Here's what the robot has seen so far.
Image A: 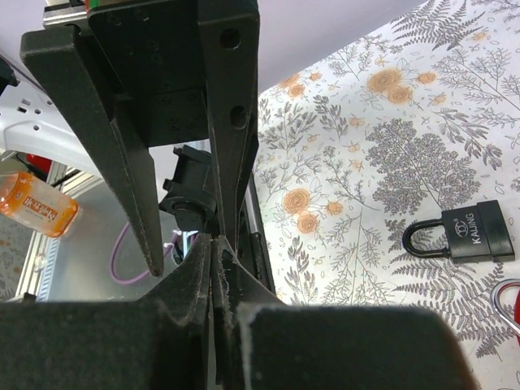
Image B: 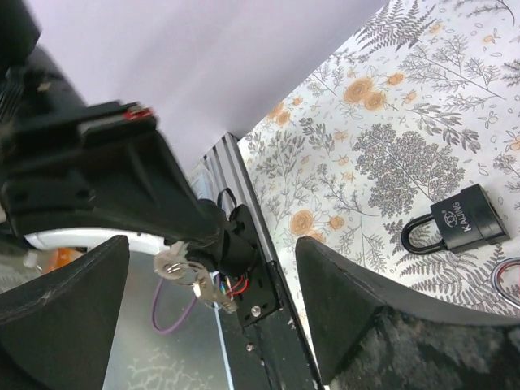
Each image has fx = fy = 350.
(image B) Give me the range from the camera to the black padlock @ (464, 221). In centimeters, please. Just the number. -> 33.0
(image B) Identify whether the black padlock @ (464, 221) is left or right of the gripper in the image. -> right
